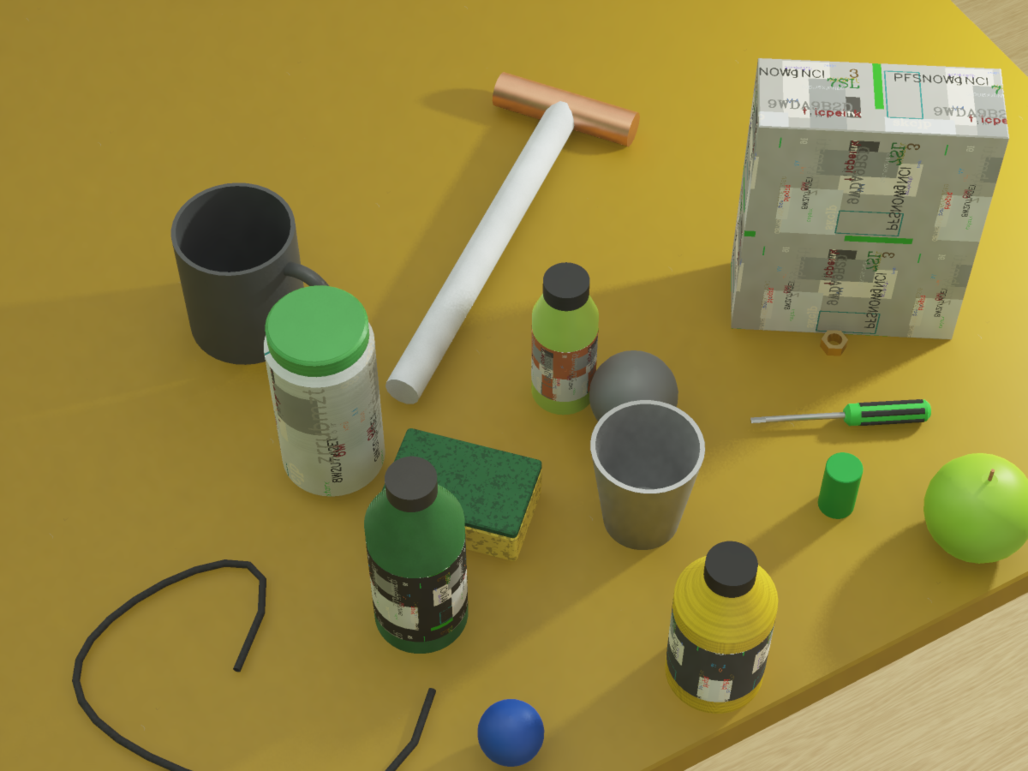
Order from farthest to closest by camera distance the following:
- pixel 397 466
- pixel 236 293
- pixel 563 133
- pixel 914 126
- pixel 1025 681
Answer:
pixel 1025 681
pixel 563 133
pixel 236 293
pixel 914 126
pixel 397 466

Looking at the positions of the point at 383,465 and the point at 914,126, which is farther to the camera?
the point at 383,465

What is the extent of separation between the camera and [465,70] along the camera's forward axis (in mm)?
1526

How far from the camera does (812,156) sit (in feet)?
4.027

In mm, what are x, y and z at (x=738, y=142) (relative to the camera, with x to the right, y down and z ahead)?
(170, -184, 1479)

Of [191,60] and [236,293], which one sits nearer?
[236,293]

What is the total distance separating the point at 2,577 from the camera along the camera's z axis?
1.249 meters

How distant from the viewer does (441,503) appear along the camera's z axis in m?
1.130

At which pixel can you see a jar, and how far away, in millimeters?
[325,390], 1187 millimeters

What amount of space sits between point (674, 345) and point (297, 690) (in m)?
0.364

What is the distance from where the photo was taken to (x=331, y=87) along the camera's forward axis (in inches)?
59.65

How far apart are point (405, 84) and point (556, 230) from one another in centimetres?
19.0

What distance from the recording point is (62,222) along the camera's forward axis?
4.698ft

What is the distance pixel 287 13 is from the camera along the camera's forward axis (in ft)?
5.138

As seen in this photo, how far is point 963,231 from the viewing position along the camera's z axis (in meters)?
1.274

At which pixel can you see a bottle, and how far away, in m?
(417,559), 1.130 m

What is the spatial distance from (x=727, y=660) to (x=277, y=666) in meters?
0.281

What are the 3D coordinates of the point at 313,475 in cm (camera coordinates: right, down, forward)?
(-12.9, 5.8, 126.2)

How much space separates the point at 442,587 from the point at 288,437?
0.156m
